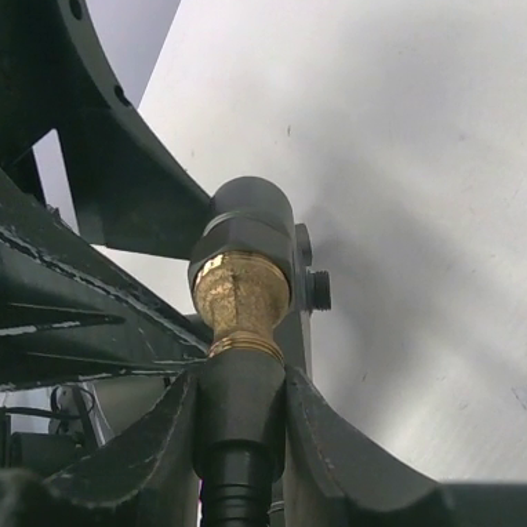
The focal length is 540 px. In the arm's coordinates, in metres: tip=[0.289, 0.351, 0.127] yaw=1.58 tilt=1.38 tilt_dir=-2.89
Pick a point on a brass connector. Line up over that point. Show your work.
Brass connector: pixel (240, 290)
Where the gripper would land: (473, 421)
Gap right in the picture ≈ 0.015 m (measured in the arm's xy plane; from this camera angle, the point appears left of the landing spot)
Gap up in the picture ≈ 0.018 m
Picture right, in the arm's axes = (cos(yaw), sin(yaw)) = (cos(1.58), sin(1.58)) = (-0.009, 1.000)
Picture up, in the arm's axes = (-sin(yaw), cos(yaw)) = (-1.000, -0.009)
Move = gap right × picture right + gap up × picture up = 0.015 × (-0.009, 1.000) + 0.018 × (-1.000, -0.009) = (-0.018, 0.015) m
New position = tip + move = (0.289, 0.351) + (-0.018, 0.015) = (0.271, 0.366) m
Distance to move = √((-0.018)² + 0.015²) = 0.023 m
Lined up to begin with (within 0.02 m)? 0.023 ≥ 0.02, so no
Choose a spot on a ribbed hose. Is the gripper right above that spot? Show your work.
Ribbed hose: pixel (237, 476)
Where the gripper would land: (473, 421)
Gap right in the picture ≈ 0.028 m (measured in the arm's xy plane; from this camera angle, the point appears left of the landing spot)
Gap up in the picture ≈ -0.029 m
Picture right, in the arm's axes = (cos(yaw), sin(yaw)) = (cos(1.58), sin(1.58)) = (-0.009, 1.000)
Picture up, in the arm's axes = (-sin(yaw), cos(yaw)) = (-1.000, -0.009)
Move = gap right × picture right + gap up × picture up = 0.028 × (-0.009, 1.000) + (-0.029) × (-1.000, -0.009) = (0.029, 0.028) m
New position = tip + move = (0.289, 0.351) + (0.029, 0.028) = (0.318, 0.379) m
Distance to move = √(0.029² + 0.028²) = 0.040 m
Lined up (within 0.02 m)? 0.040 ≥ 0.02, so no
